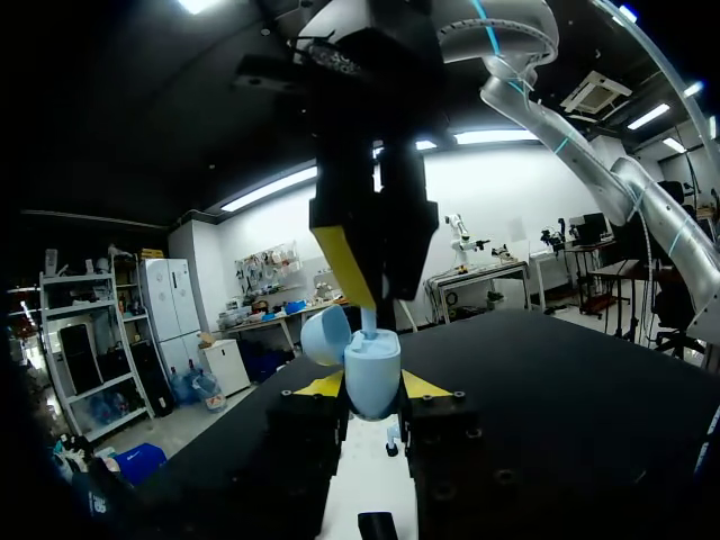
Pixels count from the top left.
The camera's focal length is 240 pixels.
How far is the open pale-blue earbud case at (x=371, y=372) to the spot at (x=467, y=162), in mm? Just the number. 3508
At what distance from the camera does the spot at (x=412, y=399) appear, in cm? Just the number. 7.8
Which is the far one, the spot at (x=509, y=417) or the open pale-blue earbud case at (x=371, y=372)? spot at (x=509, y=417)
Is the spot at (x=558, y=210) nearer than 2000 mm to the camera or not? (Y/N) N
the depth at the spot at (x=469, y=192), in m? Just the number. 2.859
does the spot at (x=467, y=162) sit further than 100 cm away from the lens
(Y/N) Y
